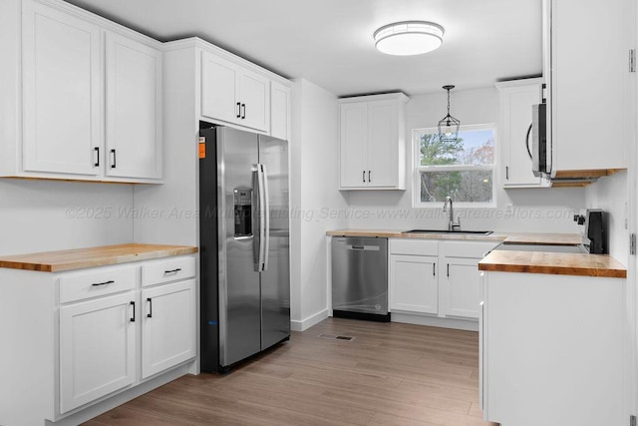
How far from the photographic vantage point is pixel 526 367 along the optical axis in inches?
86.2

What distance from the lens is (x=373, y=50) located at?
380 centimetres

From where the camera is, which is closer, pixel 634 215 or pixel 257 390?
pixel 634 215

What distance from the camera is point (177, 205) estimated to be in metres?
3.46

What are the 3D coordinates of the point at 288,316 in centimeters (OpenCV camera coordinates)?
(-26, 90, 409)

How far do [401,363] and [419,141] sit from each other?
110 inches

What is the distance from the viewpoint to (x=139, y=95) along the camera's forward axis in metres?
3.30

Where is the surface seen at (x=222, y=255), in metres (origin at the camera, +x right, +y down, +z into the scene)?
(-0.68, 0.30, 3.34)

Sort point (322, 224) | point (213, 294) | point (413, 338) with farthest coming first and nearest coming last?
1. point (322, 224)
2. point (413, 338)
3. point (213, 294)

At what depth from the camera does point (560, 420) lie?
2129 millimetres

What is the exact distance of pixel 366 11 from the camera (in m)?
3.03

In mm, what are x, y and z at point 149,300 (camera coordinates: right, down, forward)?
(-1067, 551, 2967)

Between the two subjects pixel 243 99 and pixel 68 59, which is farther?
pixel 243 99

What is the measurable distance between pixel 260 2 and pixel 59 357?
7.54 feet

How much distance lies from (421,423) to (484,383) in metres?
0.50

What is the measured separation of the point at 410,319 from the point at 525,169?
1880 mm

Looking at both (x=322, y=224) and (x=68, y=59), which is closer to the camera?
(x=68, y=59)

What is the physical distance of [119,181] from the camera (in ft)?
10.4

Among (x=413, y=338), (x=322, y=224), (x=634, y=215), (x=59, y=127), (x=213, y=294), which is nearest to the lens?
(x=634, y=215)

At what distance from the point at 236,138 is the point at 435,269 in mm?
2365

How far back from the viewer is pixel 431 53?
3.87 m

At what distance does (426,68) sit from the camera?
4.30 m

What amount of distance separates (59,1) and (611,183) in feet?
10.6
